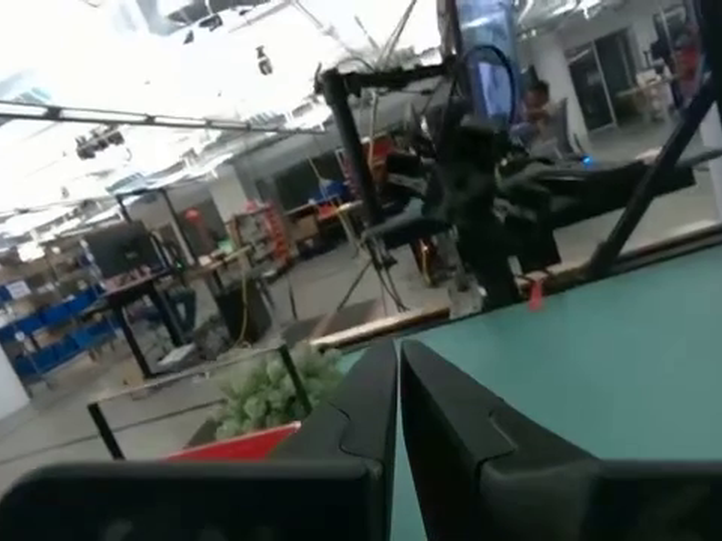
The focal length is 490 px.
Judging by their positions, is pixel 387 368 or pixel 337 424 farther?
pixel 387 368

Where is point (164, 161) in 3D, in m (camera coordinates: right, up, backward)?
(-1.740, 0.965, -4.280)

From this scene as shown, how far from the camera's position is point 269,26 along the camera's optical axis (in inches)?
154.00

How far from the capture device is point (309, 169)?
4275 mm

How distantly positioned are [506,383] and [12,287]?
471.3 cm

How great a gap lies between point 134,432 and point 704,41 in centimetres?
295.1

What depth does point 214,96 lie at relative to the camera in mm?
4056

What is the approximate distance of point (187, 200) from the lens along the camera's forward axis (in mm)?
4282

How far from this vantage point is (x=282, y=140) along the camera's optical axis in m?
4.261

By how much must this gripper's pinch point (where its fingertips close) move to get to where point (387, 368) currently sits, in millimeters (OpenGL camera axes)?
(-4, 2, 21)

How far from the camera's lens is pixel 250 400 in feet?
1.480

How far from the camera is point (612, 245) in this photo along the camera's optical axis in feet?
2.255

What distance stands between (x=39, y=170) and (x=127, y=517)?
5079 mm

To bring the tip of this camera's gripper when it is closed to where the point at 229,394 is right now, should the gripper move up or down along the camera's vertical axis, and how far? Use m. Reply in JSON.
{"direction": "down", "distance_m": 0.097}

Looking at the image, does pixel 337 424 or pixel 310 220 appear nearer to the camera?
pixel 337 424

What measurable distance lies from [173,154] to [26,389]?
2.402 meters

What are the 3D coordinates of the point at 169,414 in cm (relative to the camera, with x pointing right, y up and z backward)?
(-109.2, -81.7, -273.5)

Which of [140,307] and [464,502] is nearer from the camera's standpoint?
[464,502]

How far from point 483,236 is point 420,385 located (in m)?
0.654

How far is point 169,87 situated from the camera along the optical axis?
4.050 meters

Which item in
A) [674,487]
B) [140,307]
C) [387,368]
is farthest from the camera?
[140,307]

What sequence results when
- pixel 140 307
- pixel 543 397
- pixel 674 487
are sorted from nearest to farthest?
pixel 674 487
pixel 543 397
pixel 140 307

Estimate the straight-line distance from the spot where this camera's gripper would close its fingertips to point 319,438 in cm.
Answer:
4.9

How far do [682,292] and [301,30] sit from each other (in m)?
4.008

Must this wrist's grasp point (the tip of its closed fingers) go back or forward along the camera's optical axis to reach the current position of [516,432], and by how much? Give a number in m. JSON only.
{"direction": "back", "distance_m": 0.045}

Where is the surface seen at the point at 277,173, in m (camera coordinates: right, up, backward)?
(-0.734, 0.849, -4.270)

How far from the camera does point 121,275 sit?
3745 millimetres
